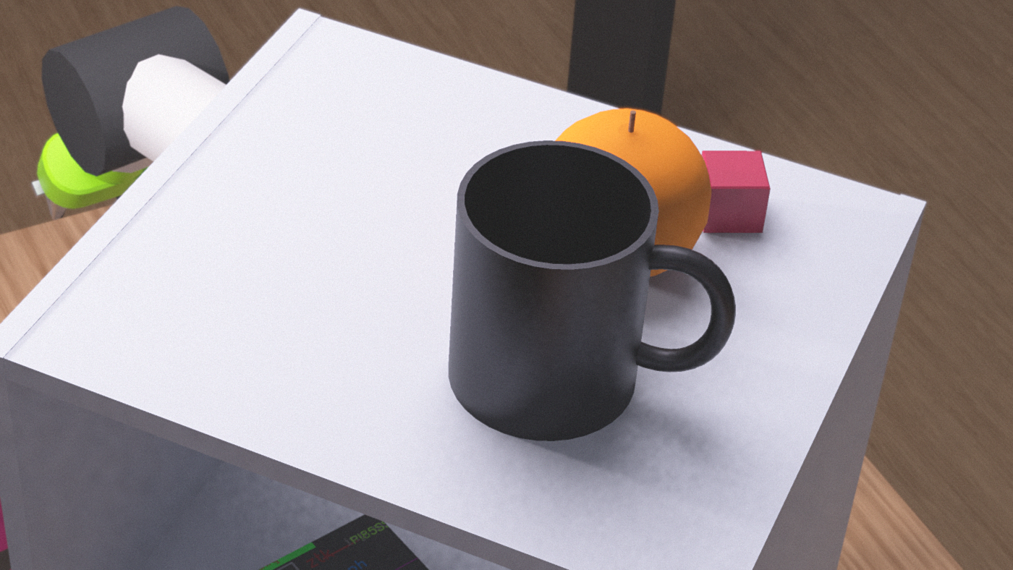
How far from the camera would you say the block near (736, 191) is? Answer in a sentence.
The z-distance from the camera to the block near (736, 191) is 37.8 inches.

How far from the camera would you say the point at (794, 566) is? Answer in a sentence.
From the lens, the point at (794, 566) is about 38.1 inches away.

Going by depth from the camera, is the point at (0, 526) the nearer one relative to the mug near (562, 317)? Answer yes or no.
No.

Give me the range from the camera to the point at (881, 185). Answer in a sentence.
Relative to the camera, the point at (881, 185) sits at a depth of 136.9 inches.

